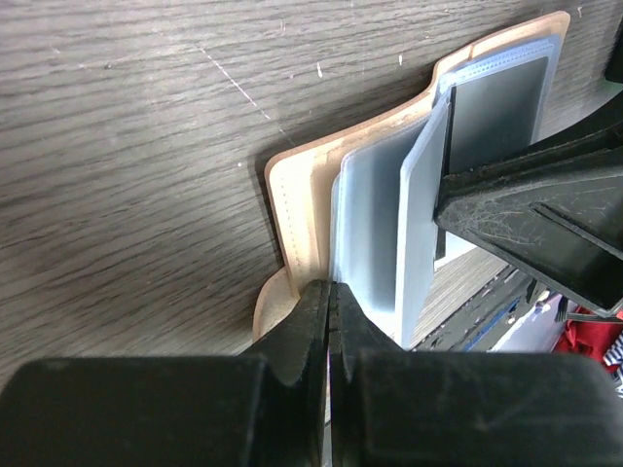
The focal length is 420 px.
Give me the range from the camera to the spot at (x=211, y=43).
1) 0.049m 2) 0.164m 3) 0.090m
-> 3) 0.090m
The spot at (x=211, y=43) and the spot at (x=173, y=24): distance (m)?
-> 0.009m
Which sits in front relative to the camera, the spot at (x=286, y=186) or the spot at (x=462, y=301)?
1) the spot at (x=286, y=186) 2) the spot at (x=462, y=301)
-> 1) the spot at (x=286, y=186)
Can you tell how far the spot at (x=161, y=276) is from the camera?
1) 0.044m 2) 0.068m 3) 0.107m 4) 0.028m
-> 3) 0.107m
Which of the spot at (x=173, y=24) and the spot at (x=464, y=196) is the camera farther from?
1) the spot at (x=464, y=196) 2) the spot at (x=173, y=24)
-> 1) the spot at (x=464, y=196)
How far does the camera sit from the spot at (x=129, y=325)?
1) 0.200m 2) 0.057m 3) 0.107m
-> 3) 0.107m
